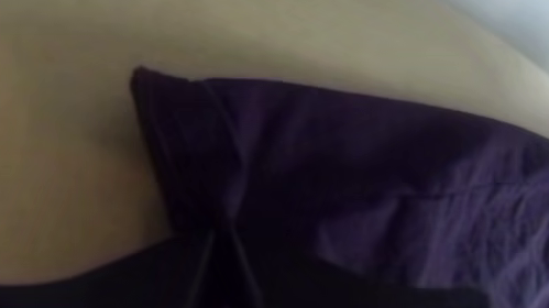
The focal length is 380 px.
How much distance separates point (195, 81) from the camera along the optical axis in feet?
0.449

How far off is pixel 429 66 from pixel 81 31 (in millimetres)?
194

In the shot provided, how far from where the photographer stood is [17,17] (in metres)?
0.115

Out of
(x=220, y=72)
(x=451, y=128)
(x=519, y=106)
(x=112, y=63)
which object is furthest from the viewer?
(x=519, y=106)

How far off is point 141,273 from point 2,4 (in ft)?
0.411

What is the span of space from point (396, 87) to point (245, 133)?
3.99 inches

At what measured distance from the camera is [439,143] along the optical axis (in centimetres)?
19.1

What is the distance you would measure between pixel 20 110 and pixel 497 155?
25.9 centimetres

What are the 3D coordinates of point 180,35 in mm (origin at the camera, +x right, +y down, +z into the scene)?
(-37, -48, 146)

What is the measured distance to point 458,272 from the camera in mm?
189

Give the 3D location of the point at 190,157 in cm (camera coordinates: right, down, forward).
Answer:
(-2.8, 0.1, 12.7)

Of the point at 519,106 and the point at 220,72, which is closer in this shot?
the point at 220,72

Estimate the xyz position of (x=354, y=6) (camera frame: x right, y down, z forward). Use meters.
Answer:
(0.047, -0.082, 0.199)

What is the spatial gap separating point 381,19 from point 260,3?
80 mm

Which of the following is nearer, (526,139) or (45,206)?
(45,206)

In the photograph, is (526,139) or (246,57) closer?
(246,57)

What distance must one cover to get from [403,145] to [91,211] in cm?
14.1

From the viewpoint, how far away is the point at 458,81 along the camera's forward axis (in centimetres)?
23.2

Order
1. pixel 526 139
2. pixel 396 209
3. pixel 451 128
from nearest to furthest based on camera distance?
1. pixel 396 209
2. pixel 451 128
3. pixel 526 139

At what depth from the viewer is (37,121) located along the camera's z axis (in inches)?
4.45

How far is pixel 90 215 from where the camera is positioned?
0.380 ft

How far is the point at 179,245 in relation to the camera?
81 mm

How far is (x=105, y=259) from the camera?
0.378 feet
